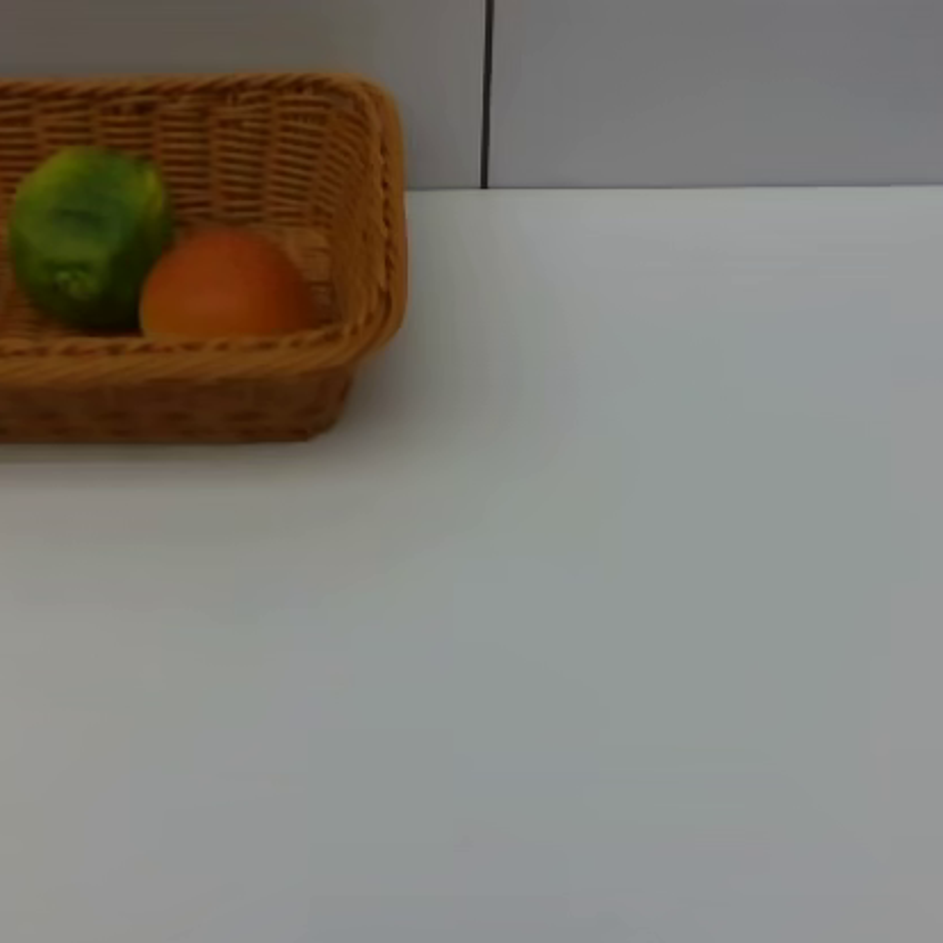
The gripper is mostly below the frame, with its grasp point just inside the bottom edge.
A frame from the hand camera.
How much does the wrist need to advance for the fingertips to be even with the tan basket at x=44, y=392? 0.400 m
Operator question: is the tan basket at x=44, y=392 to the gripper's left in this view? Yes
